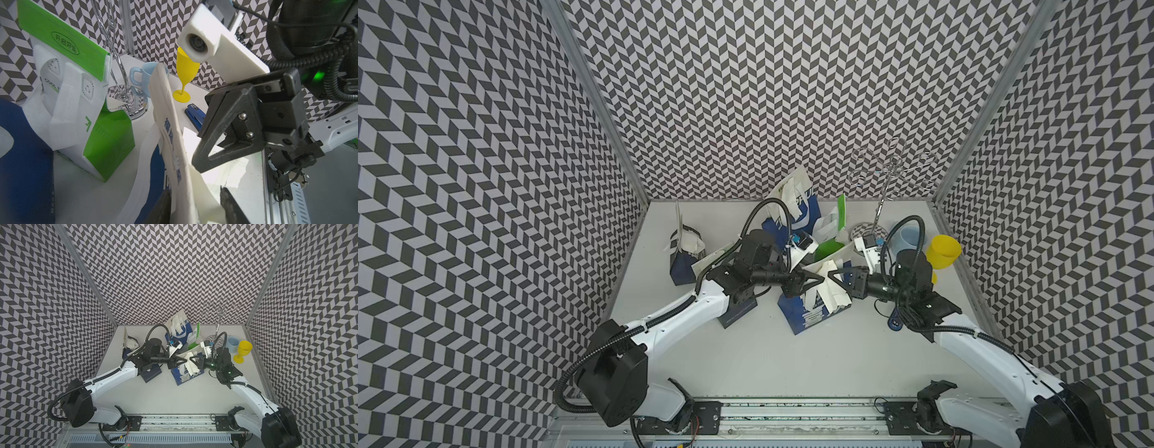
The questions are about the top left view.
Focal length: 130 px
Let me know the depth of the green bag at <108, 139>. Measure in centimetres. Leave out the unit. -> 22.9
Let me know the depth of the spot at pixel <310, 190>. Measure in centimetres. Leave out the unit. -> 39.7
Let me know the depth of the stapler at <194, 115>. Measure in centimetres. Leave out the unit. -> 43.8
Let me know the depth of the spot at pixel <101, 87>. Measure in centimetres. Leave out the unit. -> 15.0
Let me know the depth of the spot at pixel <85, 136>. Measure in centimetres. Leave out the unit. -> 17.1
Let me know the depth of the spot at pixel <67, 35>. Measure in centimetres. Leave out the unit. -> 13.3
